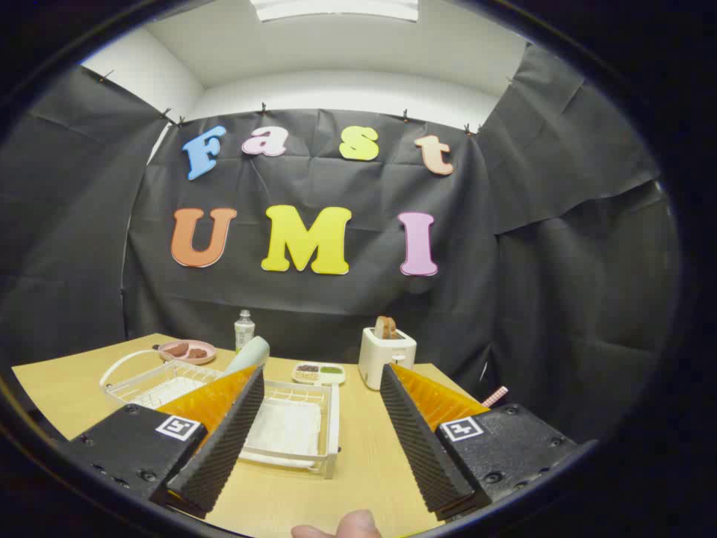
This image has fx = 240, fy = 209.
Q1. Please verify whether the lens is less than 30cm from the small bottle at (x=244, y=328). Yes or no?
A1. no

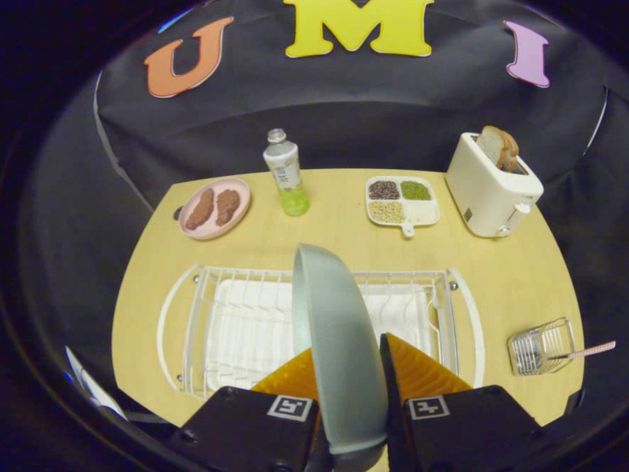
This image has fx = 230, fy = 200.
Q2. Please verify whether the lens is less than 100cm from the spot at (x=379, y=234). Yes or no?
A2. yes

